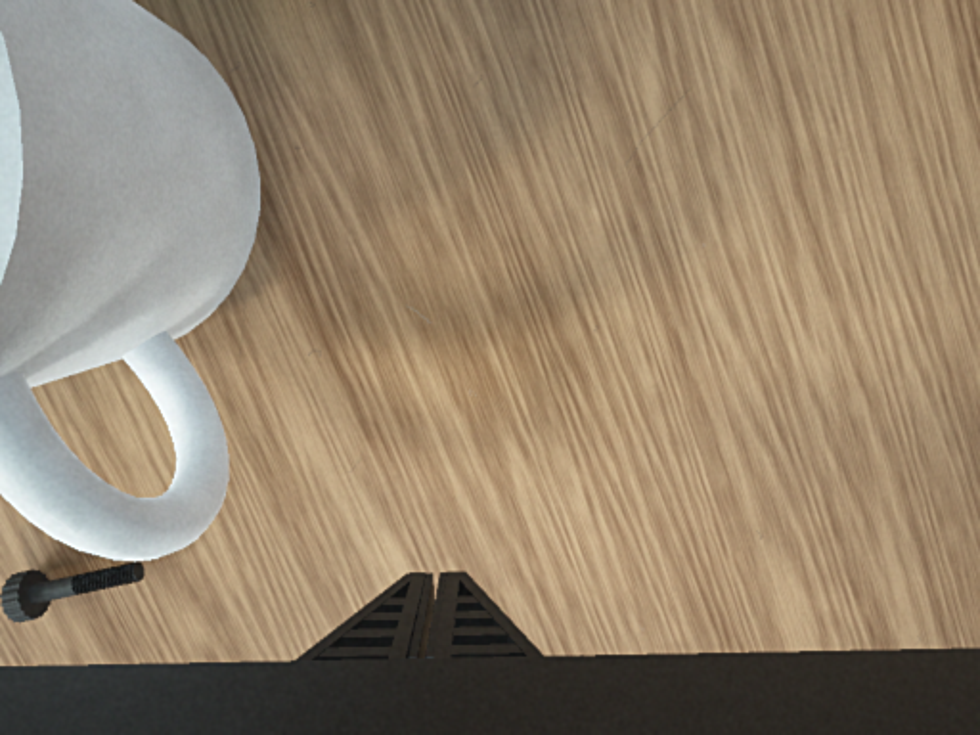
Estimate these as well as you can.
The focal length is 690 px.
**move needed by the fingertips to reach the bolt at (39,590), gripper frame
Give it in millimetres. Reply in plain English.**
Travel 101 mm left, 25 mm down and 50 mm forward.

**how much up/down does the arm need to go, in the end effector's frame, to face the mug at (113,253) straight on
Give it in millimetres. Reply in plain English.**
Move 55 mm up.

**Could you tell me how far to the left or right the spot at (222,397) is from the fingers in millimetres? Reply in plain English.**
Just about 56 mm left.

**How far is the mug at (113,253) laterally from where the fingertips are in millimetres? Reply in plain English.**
I'd say 47 mm left.

